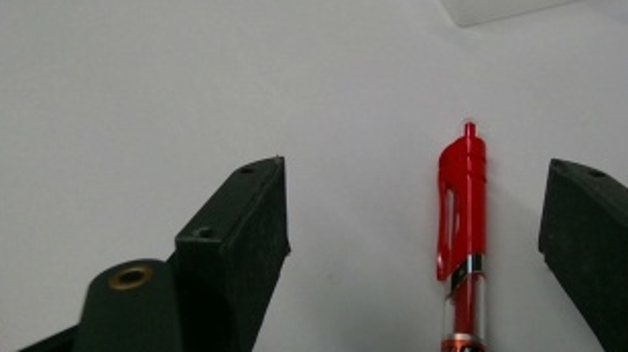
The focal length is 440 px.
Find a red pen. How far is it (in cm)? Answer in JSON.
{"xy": [460, 163], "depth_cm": 15.0}
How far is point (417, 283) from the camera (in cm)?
13.4
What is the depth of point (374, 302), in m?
0.13
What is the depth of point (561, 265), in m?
0.09
